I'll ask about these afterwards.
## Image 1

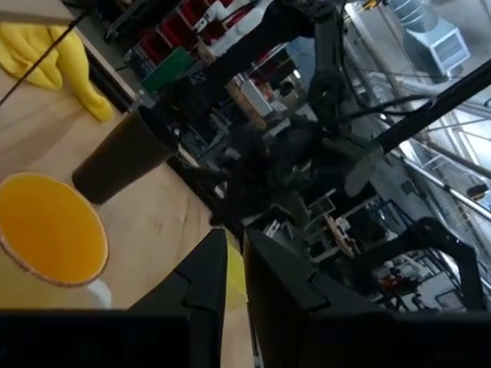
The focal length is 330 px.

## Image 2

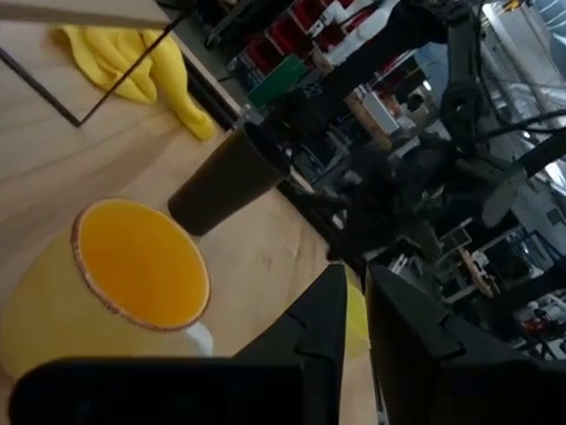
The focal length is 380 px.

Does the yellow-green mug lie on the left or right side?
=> Left
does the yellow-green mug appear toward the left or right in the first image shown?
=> Left
